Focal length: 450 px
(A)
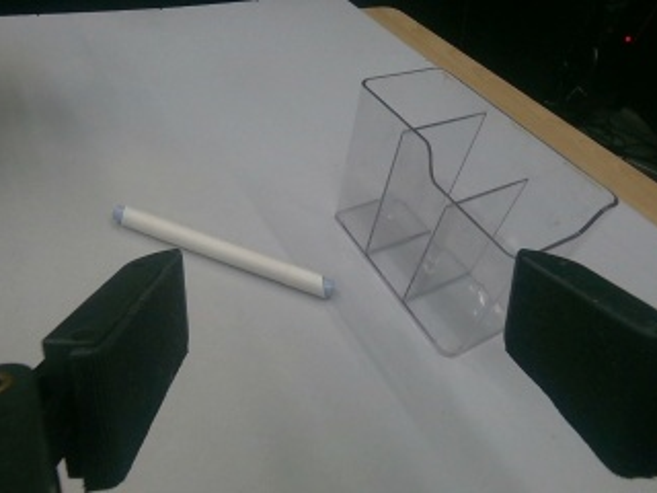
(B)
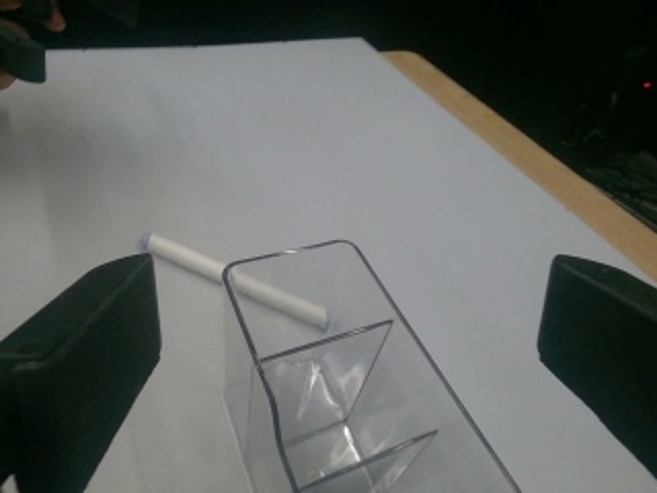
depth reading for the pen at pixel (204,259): 296 mm
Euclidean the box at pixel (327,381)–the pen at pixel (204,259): 115 mm
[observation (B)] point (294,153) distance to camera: 428 mm
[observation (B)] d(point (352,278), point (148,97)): 359 mm
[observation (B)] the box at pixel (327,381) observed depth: 254 mm
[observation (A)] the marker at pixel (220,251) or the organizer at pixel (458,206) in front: the organizer
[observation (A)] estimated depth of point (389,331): 260 mm
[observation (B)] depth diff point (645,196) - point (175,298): 1778 mm
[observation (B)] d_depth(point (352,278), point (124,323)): 131 mm
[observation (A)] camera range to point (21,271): 242 mm
